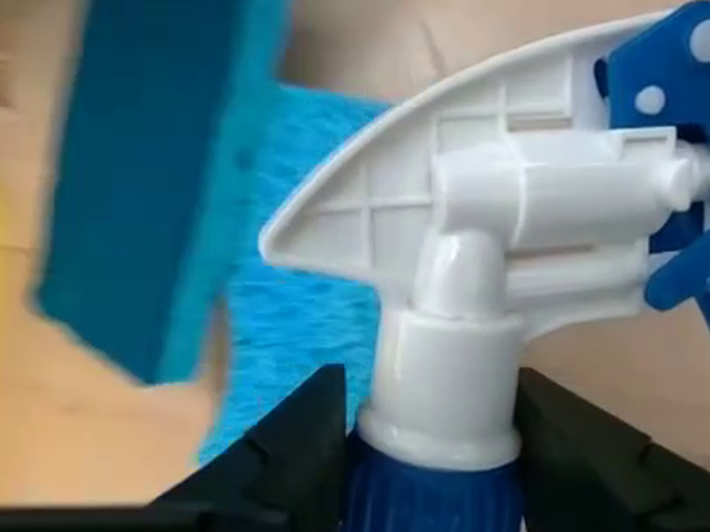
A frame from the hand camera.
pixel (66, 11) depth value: 182 millimetres
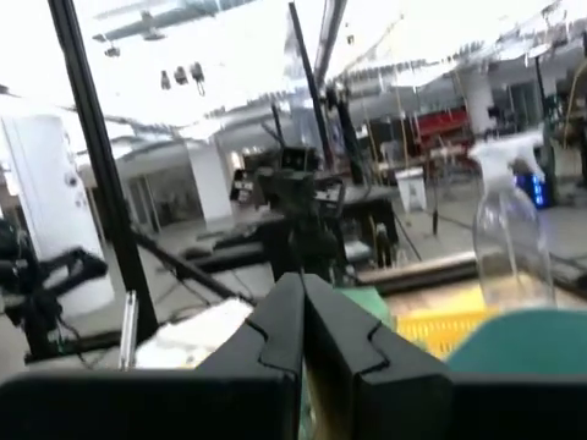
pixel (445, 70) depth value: 5036 millimetres
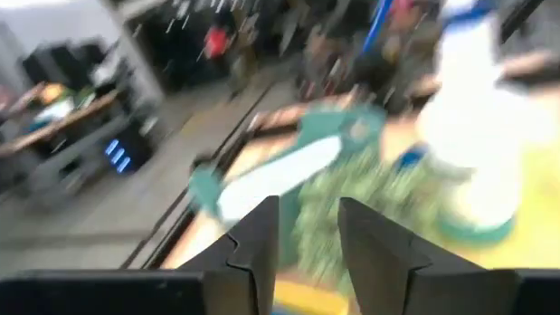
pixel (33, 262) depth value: 2390 millimetres
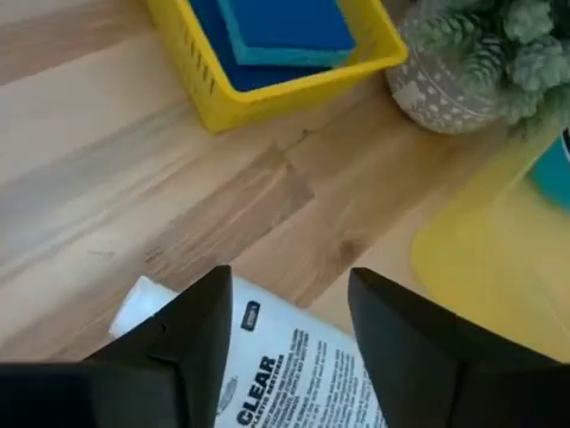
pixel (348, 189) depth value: 244 millimetres
